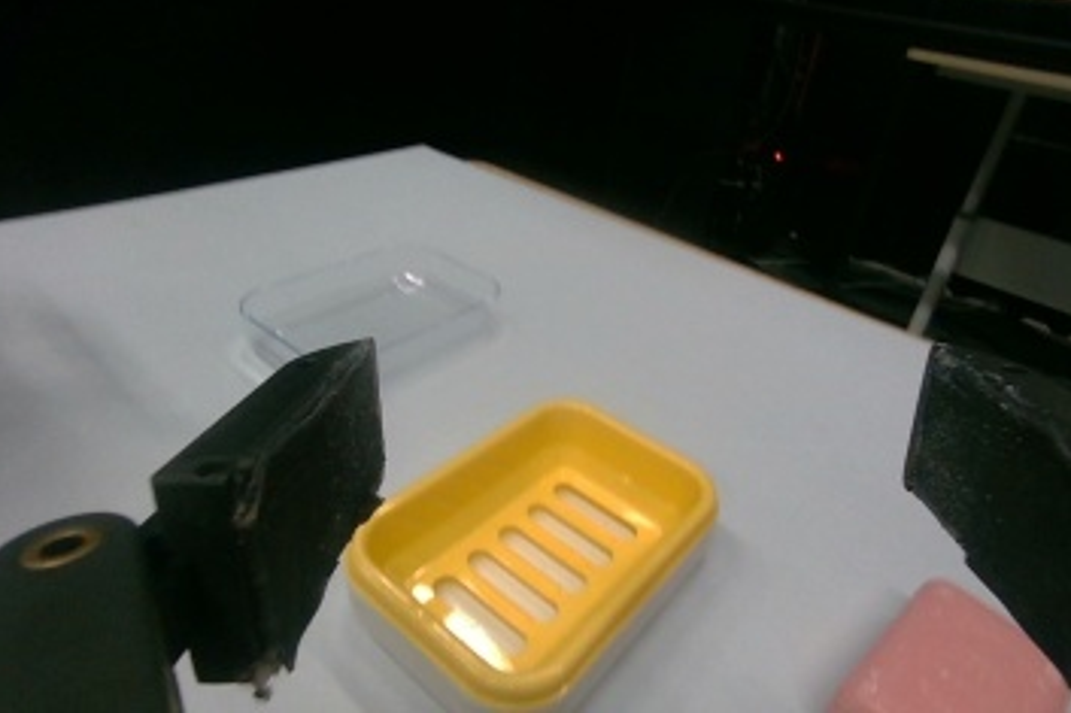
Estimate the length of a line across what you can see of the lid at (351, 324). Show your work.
Physical span ≈ 14.9 cm
Opposite edges: (257, 355), (494, 279)
Apparent span = sqrt((494 - 257)^2 + (355 - 279)^2) = 249 px
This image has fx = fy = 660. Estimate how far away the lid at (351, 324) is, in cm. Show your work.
Depth = focal length * physical span / apparent span = 660 * 14.9 / 249 = 39.5 cm
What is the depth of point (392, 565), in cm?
23.7
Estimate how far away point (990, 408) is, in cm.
7.7
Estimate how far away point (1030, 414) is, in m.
0.07
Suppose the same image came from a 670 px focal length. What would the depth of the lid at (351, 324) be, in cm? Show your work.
Depth = focal length * physical span / apparent span = 670 * 14.9 / 249 = 40.1 cm
